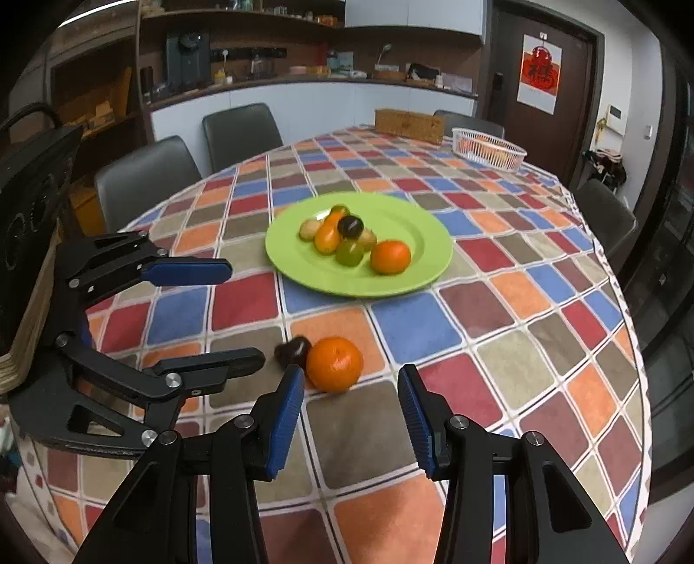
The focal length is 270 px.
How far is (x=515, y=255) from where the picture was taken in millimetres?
327

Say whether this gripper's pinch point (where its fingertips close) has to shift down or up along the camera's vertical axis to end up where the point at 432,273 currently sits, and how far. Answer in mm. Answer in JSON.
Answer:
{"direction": "up", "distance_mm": 62}

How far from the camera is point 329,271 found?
0.271 meters

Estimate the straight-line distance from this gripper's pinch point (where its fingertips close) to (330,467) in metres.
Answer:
0.078

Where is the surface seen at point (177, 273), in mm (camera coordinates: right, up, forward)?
(-106, 16, 138)

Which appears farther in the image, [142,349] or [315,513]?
[142,349]

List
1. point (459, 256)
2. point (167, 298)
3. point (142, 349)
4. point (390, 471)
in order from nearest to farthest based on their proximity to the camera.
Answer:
point (390, 471) < point (142, 349) < point (167, 298) < point (459, 256)

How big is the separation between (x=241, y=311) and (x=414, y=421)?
202mm

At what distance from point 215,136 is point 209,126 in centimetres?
5.5

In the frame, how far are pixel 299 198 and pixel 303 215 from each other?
3.77 inches

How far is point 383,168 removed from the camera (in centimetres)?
54.5

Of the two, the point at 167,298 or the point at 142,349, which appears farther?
the point at 167,298

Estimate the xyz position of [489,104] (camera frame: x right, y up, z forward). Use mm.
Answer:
(1130, 1591, 1541)

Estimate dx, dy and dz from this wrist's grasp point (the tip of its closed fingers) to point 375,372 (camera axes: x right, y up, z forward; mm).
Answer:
(18, -21, 73)

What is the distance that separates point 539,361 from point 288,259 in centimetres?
27.6

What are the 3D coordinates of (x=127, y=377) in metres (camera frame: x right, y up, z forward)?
(-0.093, -0.033, 0.079)

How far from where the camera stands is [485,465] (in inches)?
2.28

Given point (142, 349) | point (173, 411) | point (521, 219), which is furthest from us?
point (521, 219)

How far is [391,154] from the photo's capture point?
2.108 ft

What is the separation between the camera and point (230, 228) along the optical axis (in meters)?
0.351

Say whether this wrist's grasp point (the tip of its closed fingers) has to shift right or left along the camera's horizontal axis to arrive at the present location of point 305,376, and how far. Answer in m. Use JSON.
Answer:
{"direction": "left", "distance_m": 0.036}

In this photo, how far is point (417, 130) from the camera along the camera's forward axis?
0.797 meters

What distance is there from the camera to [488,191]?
49.8cm

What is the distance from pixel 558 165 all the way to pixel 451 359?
244.4cm

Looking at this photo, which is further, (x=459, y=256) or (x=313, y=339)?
(x=459, y=256)

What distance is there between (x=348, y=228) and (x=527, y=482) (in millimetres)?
257

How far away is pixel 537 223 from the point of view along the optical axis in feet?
1.357
